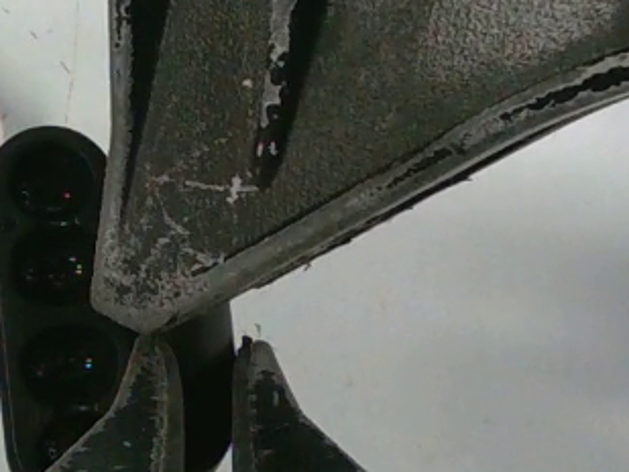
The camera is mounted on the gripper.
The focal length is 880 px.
> distance camera the spot at column 86, row 355
No need to be exact. Spell it out.
Fourteen centimetres
> Tell me how far into the scene the spot at column 84, row 293 sits, measured from the camera. No need to be exact. Spell it out.
Fifteen centimetres
> Tell me how far it is between the spot at column 86, row 355 and the spot at column 84, row 293. No need to be exact. Spell it out.
One centimetre
> Roughly how far is the spot at column 513, row 320 from the spot at column 375, row 277 in the actual scene? No need to be exact. Spell it out.
Eight centimetres
> Do you think the spot at column 513, row 320 or the spot at column 351, row 17 is closer to the camera?
The spot at column 351, row 17
> Tell me which of the spot at column 375, row 277 and the spot at column 194, row 391 is more distant from the lens.
The spot at column 375, row 277
> How far away from the viewer does the spot at column 33, row 230 sit? No need to be exact. Spell it out.
Fifteen centimetres
